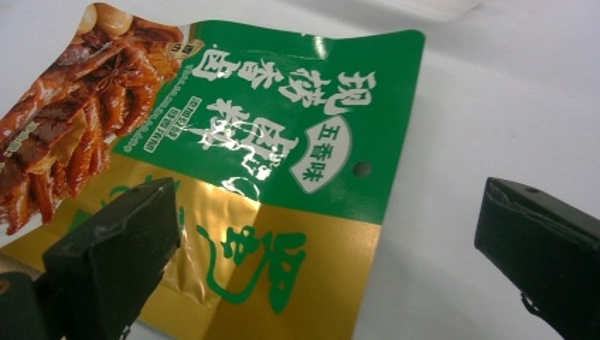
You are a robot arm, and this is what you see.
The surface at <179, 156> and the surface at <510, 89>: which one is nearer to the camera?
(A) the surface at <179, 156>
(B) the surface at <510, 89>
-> A
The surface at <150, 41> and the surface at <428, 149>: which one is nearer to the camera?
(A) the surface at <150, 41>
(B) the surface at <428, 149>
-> B
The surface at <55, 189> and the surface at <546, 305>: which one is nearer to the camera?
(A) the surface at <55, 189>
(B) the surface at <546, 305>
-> B
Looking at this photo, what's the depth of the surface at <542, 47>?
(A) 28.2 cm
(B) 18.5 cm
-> B
